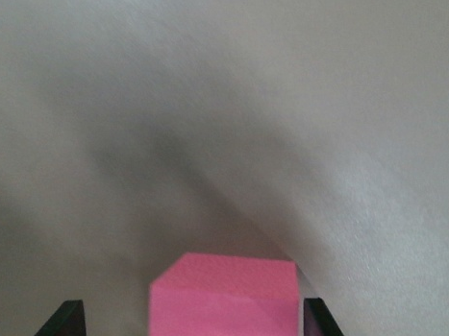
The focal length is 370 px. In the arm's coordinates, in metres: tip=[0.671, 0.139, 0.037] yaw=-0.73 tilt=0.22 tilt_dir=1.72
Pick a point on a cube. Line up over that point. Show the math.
Cube: at (222, 331)
Spot straight below the gripper: (195, 304)
Gap right in the picture: about 0.015 m
Gap up in the picture: about -0.004 m
Picture right, in the arm's axes = (cos(yaw), sin(yaw)) = (cos(-0.73), sin(-0.73)) = (0.745, -0.667)
Picture up, in the arm's axes = (-sin(yaw), cos(yaw)) = (0.667, 0.745)
Move = gap right * picture right + gap up * picture up = 0.015 * (0.745, -0.667) + (-0.004) * (0.667, 0.745) = (0.009, -0.013) m
Target = tip + move = (0.671, 0.139) + (0.009, -0.013) = (0.680, 0.126) m
Distance to move = sqrt(0.009^2 + (-0.013)^2) = 0.016 m
Lined up already (within 0.02 m)? 0.016 < 0.02, so yes
